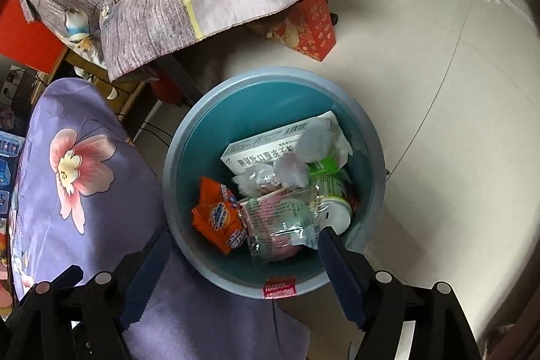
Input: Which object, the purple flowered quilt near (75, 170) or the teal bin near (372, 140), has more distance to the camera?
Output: the purple flowered quilt
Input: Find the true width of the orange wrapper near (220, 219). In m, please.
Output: Maybe 0.077 metres.
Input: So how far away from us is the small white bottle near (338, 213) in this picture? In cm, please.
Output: I'd estimate 22.9 centimetres.
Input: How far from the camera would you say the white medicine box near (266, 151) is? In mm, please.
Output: Approximately 276 millimetres.
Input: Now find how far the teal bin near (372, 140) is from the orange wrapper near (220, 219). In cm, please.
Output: It's about 17.6 centimetres.
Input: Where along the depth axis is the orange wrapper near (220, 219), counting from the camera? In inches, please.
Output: 10.0 inches from the camera.
